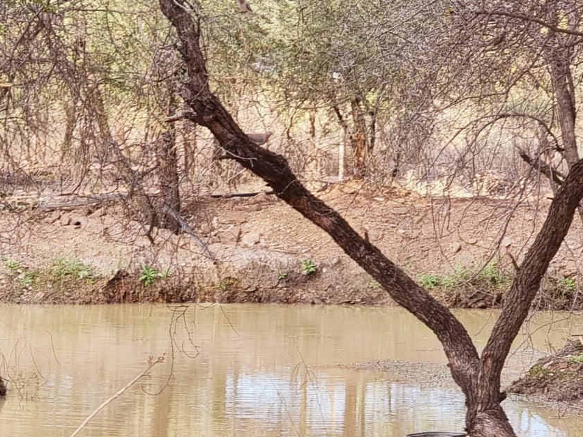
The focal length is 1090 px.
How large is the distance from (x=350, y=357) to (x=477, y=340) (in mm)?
3247

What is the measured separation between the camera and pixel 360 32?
12.9 metres

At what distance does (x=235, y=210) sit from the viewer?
93.0ft

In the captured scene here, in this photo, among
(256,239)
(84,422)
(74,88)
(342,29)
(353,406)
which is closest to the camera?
(84,422)

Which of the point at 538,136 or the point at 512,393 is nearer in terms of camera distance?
the point at 538,136

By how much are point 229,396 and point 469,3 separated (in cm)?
725

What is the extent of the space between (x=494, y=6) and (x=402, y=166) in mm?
3131

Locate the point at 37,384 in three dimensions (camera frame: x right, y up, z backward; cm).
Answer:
(-345, -226, -1483)

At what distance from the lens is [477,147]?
11161 mm

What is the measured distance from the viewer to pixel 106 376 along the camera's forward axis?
15732 mm

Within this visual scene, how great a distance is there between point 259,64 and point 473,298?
7.08 metres

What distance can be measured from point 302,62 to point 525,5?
13.0 metres

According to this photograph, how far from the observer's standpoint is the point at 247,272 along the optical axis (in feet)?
83.1

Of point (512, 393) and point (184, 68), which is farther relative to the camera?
point (512, 393)

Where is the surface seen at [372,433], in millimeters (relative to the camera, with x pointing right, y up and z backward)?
(911, -2437, -12242)

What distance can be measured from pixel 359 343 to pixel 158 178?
9437 millimetres

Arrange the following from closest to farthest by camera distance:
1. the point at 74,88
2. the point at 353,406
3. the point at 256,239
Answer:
the point at 74,88 → the point at 353,406 → the point at 256,239

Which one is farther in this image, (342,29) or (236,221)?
(236,221)

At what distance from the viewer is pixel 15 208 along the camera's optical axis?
10.2 m

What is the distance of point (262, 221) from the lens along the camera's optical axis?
2751 centimetres

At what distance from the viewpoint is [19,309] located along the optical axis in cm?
2338

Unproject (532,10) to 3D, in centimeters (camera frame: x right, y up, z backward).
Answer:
(204, 176, -919)

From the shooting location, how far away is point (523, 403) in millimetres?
14478
